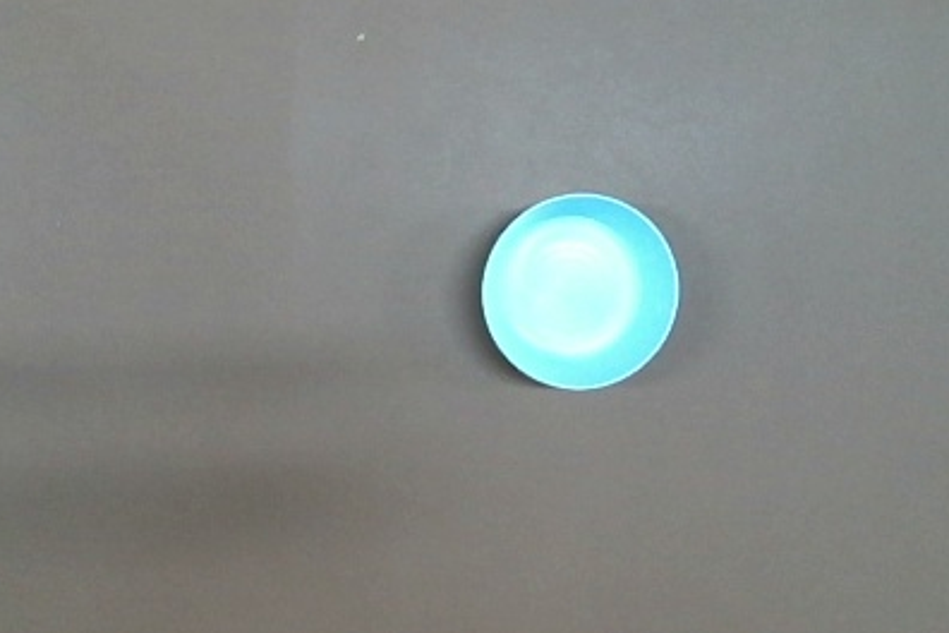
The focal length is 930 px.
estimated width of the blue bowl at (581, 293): 4.9 inches
